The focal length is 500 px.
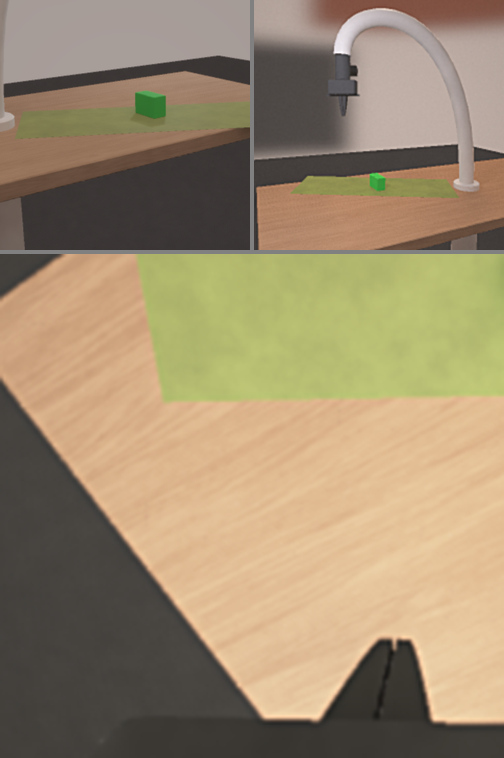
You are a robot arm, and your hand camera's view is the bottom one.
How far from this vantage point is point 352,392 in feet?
1.25

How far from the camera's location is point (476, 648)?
398 millimetres

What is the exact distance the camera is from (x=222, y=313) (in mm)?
398

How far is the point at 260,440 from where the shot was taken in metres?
0.41

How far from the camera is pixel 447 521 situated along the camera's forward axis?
379 mm

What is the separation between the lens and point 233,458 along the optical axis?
42.5 centimetres
